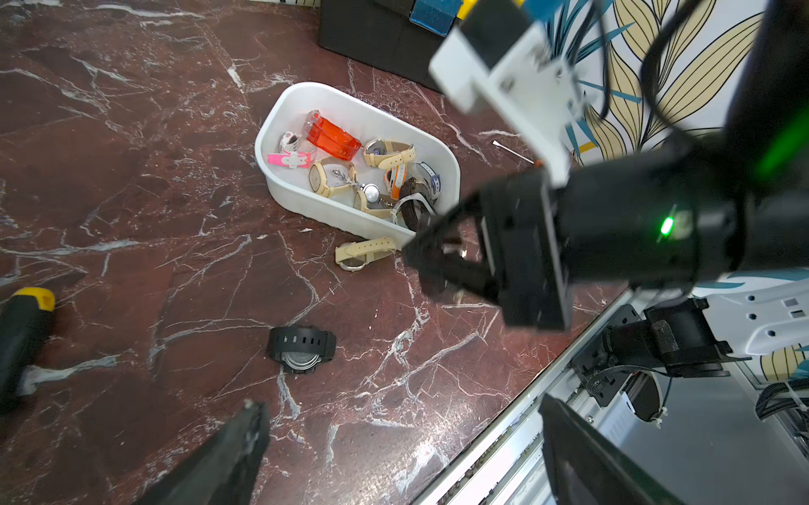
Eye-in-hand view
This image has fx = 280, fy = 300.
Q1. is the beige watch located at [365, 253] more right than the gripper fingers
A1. no

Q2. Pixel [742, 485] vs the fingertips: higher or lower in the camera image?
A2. In the camera image, pixel [742, 485] appears lower than the fingertips.

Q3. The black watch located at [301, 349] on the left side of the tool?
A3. yes

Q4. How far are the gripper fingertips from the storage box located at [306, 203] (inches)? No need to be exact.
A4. My estimate: 11 in.

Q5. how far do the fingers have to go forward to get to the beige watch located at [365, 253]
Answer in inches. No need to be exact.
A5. 10 in from the fingertips.

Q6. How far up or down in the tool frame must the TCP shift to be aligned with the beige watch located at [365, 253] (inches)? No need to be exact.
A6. The TCP, moving up or down in the gripper's frame to center on the beige watch located at [365, 253], needs to go 3 in down.

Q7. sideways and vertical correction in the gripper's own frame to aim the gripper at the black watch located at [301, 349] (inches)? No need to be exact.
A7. It's 3 in to the left and 4 in down.

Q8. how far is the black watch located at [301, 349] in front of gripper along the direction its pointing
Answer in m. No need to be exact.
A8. Roughly 0.12 m ahead of the tips.

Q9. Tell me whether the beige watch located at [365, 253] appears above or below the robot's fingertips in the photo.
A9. The beige watch located at [365, 253] appears above the robot's fingertips in the photo.

